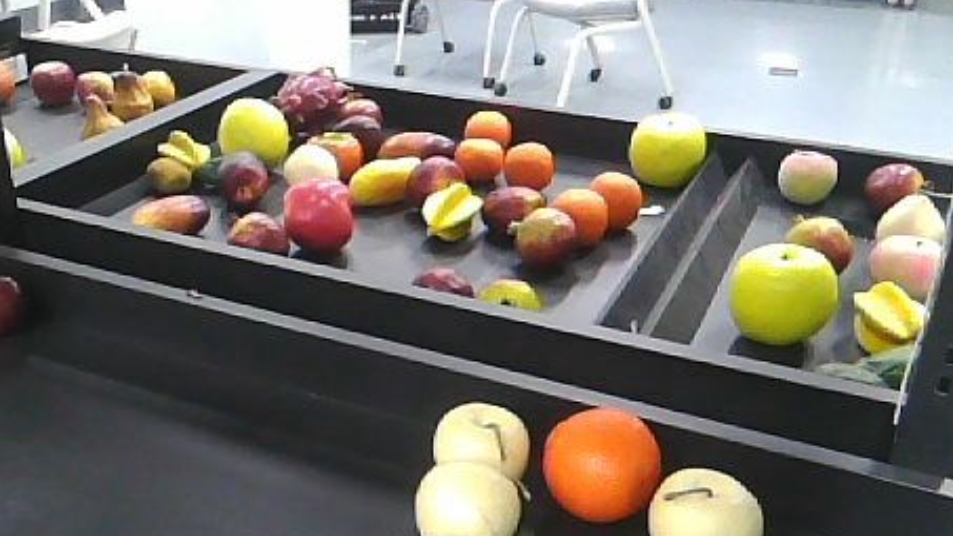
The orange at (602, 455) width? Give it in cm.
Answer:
9.1 centimeters
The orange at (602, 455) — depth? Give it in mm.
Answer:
813 millimeters
